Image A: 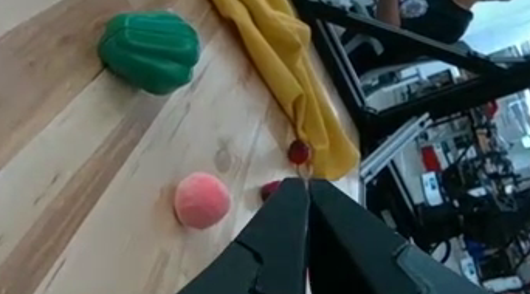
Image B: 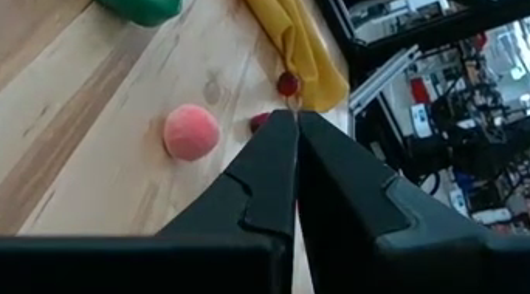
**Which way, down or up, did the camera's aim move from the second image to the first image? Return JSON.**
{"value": "up"}

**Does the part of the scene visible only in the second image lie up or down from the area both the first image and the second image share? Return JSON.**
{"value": "down"}

